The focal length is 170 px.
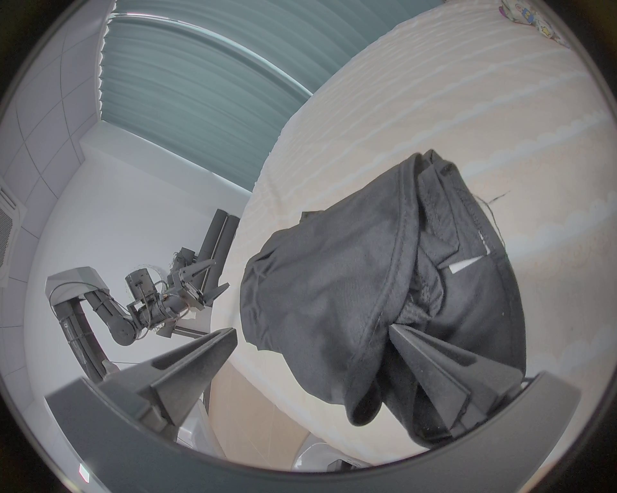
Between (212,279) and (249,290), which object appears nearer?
(249,290)

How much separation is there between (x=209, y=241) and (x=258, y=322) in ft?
6.42

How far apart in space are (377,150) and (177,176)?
2.38 meters

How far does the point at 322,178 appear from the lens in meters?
0.29

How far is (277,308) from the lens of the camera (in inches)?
7.23

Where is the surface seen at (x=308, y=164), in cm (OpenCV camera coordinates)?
(0.2, -19.6, 37.1)

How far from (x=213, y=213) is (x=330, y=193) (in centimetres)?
222.8

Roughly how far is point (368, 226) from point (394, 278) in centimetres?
4.6

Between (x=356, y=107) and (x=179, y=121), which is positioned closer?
(x=356, y=107)

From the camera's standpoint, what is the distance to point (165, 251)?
162.9cm

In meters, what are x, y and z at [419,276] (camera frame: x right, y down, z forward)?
(0.071, 0.019, 0.093)

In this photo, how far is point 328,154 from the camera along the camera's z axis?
310 mm

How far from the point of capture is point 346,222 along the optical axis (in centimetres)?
14.8

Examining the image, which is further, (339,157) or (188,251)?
(188,251)

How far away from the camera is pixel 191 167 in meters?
1.79

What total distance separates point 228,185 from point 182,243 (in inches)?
38.94

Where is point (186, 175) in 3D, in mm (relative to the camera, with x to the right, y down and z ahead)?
(-1549, -922, 1743)

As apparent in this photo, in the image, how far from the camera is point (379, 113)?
0.23 m

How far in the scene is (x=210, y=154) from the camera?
68.11 inches

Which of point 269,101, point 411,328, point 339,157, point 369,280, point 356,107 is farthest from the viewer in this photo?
point 269,101

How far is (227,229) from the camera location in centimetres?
199.2

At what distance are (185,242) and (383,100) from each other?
7.559 ft

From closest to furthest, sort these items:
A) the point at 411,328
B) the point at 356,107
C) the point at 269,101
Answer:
the point at 411,328 → the point at 356,107 → the point at 269,101
